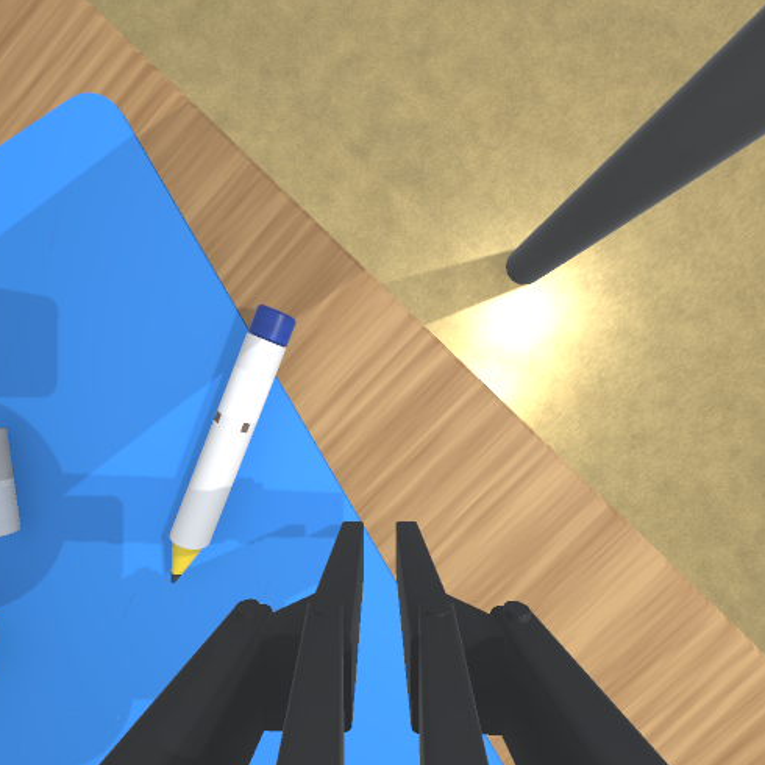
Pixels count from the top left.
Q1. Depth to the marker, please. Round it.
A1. 5 inches.

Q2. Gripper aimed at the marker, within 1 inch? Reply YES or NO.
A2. NO.

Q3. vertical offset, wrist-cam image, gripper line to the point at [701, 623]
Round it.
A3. Down by 2 inches.

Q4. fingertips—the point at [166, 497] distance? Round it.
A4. 4 inches.

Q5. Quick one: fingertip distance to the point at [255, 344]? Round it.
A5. 3 inches.

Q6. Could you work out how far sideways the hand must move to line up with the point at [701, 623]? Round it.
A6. Right by 5 inches.

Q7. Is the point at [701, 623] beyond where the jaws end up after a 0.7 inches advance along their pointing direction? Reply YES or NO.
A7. YES.

